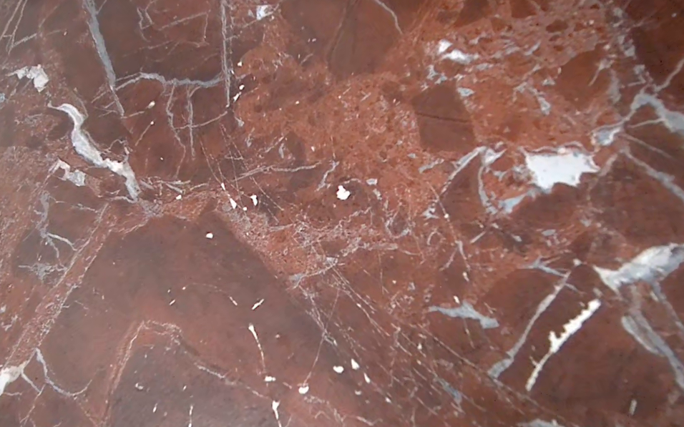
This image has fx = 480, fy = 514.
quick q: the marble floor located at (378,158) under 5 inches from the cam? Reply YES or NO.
NO.
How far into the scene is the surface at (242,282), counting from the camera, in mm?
200 millimeters, roughly.
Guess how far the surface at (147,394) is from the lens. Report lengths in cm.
It's about 19.4 centimeters away.
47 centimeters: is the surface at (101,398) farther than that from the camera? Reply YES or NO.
NO.
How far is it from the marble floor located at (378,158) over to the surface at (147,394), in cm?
roughly 13.2 centimeters
